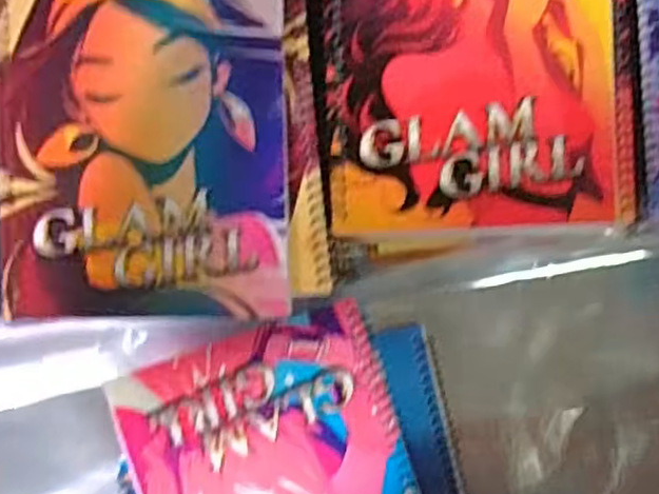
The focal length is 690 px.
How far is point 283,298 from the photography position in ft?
1.195

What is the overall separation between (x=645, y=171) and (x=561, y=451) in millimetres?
170

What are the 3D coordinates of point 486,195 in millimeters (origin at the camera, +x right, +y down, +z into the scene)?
(82, -25, 359)

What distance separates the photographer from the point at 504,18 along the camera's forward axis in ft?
1.217

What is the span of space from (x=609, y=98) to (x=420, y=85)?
0.321 ft

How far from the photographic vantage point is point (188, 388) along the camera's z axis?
15.31 inches

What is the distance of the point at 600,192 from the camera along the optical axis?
13.71 inches

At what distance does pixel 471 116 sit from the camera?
0.364m

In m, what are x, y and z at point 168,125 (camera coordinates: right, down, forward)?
(-0.080, -0.059, 0.384)

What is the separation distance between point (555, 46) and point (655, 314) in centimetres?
16.8

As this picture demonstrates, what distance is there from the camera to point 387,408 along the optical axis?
0.367m

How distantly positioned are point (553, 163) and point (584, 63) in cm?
5.3

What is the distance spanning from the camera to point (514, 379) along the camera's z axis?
403 millimetres

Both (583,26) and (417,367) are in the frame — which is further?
(417,367)

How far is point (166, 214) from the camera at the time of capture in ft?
1.243

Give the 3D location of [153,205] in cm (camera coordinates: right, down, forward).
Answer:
(-8.8, -1.8, 38.0)

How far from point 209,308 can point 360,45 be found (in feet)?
0.523

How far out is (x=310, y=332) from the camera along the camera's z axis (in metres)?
0.381

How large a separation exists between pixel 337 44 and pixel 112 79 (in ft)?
0.386
